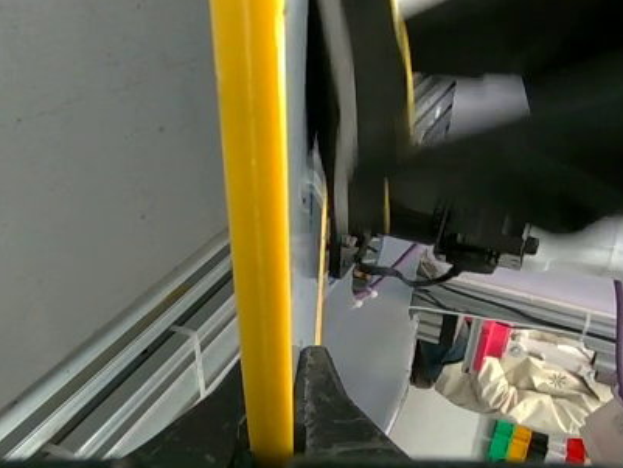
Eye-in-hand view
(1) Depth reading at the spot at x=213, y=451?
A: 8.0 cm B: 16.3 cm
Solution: A
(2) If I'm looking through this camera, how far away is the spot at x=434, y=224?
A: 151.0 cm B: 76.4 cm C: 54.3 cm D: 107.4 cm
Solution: C
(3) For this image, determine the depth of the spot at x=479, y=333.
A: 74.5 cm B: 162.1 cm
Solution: B
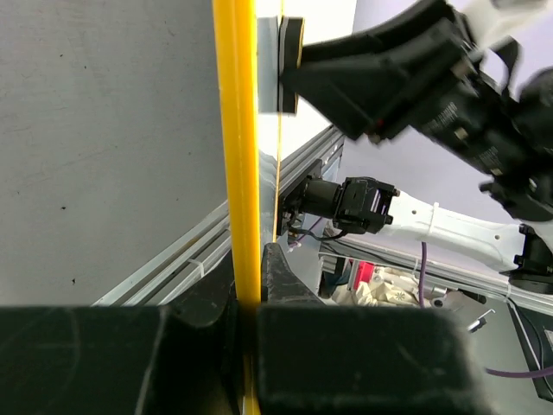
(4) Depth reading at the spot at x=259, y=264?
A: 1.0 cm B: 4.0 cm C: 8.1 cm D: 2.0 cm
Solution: C
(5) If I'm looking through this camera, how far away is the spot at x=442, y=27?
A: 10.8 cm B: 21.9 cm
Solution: B
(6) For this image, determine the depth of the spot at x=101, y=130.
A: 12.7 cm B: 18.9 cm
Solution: B
